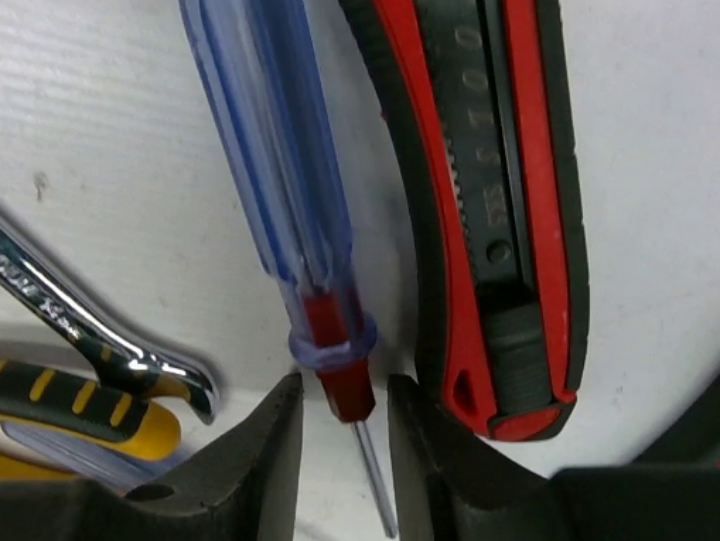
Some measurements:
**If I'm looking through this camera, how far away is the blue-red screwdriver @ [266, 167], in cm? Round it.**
10

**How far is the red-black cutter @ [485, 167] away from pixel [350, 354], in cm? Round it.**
5

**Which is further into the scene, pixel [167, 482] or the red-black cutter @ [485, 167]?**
red-black cutter @ [485, 167]

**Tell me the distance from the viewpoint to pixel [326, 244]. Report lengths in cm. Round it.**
11

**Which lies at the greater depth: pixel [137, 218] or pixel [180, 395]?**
pixel [180, 395]

